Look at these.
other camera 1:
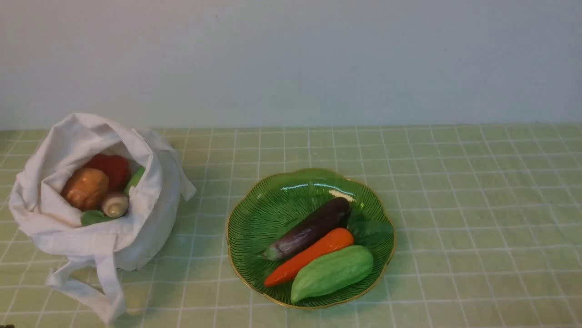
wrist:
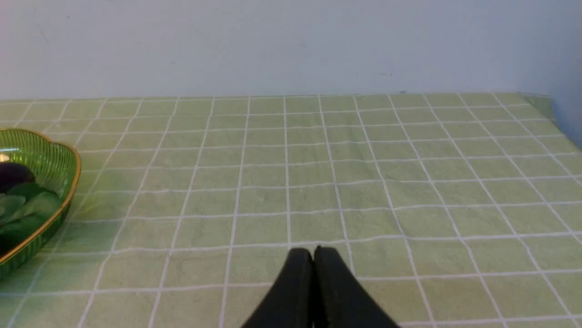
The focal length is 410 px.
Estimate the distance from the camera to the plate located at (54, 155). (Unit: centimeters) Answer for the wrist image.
I'd estimate 39.1 centimetres.

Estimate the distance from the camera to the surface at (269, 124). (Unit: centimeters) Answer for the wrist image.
Somewhere near 50.0 centimetres.

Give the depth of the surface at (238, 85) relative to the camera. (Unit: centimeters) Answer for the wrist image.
55.6 centimetres.

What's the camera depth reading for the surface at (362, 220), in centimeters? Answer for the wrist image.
Its depth is about 36.1 centimetres.

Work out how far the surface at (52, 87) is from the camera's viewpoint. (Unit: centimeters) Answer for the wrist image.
About 55.1 centimetres.

